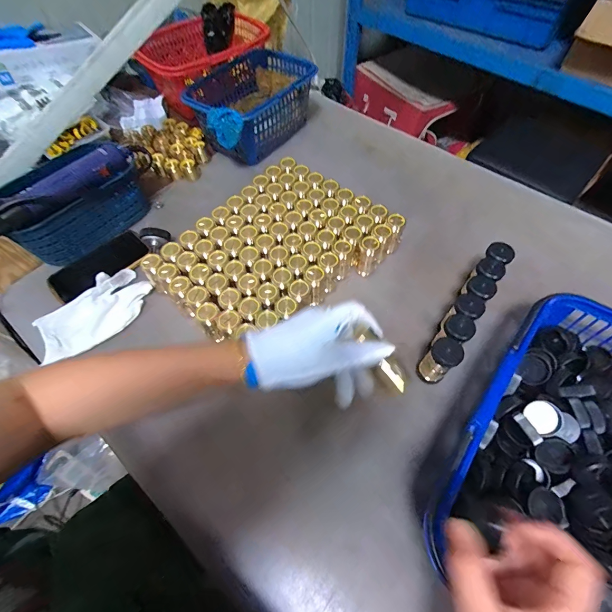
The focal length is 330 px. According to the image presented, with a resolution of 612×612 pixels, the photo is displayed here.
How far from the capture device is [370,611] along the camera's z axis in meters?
0.314

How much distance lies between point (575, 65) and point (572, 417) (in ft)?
3.385

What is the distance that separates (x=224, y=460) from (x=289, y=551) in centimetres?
11.7

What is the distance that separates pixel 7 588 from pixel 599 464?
466mm

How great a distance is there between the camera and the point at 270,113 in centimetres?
59.9

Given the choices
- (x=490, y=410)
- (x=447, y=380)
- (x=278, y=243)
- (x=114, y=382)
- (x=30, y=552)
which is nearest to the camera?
(x=30, y=552)

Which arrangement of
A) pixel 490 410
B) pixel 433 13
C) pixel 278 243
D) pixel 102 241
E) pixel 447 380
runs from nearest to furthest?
1. pixel 490 410
2. pixel 447 380
3. pixel 278 243
4. pixel 102 241
5. pixel 433 13

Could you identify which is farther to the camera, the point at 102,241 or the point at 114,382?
the point at 102,241

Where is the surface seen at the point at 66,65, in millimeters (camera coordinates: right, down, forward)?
(-500, -502, 681)

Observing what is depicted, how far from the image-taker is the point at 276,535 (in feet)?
1.157

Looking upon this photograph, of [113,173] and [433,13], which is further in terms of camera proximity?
[433,13]

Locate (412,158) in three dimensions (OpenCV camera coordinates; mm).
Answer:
(212, -294, 652)

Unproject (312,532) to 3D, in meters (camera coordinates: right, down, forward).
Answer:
(0.007, 0.244, 0.353)

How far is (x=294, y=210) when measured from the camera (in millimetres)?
519

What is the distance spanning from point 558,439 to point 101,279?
2.009 feet

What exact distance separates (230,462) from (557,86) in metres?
1.268

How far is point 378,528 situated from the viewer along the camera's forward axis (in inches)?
13.67

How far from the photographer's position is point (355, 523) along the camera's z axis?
1.159ft

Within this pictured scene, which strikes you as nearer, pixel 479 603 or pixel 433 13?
pixel 479 603

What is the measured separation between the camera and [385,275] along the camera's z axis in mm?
547

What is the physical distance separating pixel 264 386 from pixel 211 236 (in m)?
0.301

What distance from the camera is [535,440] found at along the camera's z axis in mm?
322

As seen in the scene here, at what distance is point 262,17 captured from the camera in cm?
87.0
